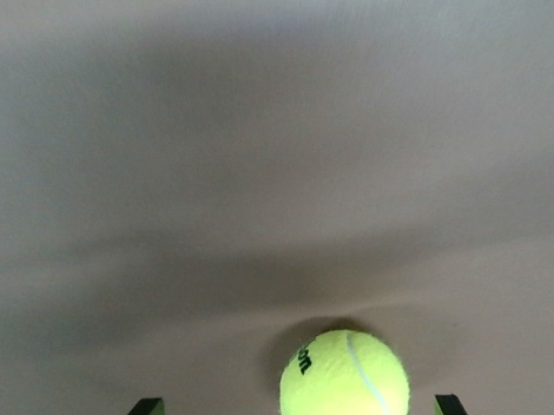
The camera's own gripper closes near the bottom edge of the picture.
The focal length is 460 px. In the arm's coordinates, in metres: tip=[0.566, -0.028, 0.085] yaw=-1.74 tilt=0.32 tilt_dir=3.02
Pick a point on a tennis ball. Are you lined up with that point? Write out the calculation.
Tennis ball: at (344, 396)
Spot straight below the gripper: (305, 286)
Offset right in the image ≈ 0.018 m
Offset up in the image ≈ -0.029 m
Image right, in the arm's axes = (cos(yaw), sin(yaw)) = (cos(-1.74), sin(-1.74)) = (-0.168, -0.986)
Image up, in the arm's axes = (-sin(yaw), cos(yaw)) = (0.986, -0.168)
Move = offset right × image right + offset up × image up = 0.018 × (-0.168, -0.986) + (-0.029) × (0.986, -0.168) = (-0.032, -0.013) m
Target = tip + move = (0.566, -0.028) + (-0.032, -0.013) = (0.534, -0.041) m
Length of the move = √((-0.032)² + (-0.013)²) = 0.035 m
Lined up (within 0.02 m)? 0.035 ≥ 0.02, so no
